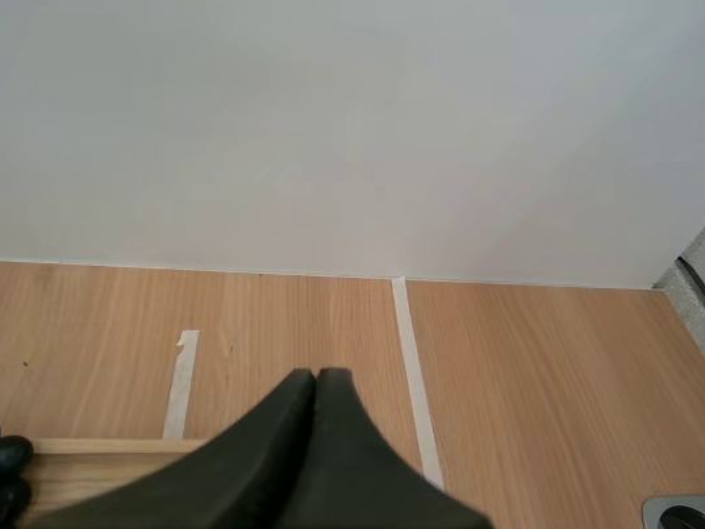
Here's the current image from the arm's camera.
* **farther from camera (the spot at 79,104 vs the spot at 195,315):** The spot at 195,315.
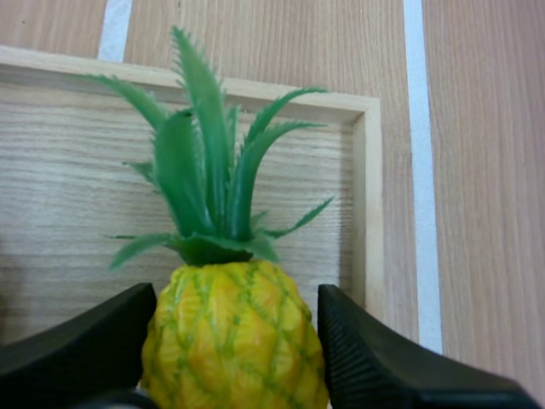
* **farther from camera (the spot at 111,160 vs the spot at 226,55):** The spot at 226,55.
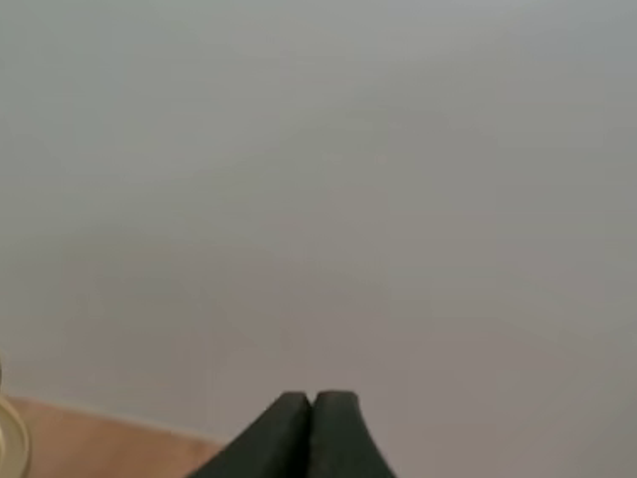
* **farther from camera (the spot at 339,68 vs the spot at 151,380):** The spot at 151,380.
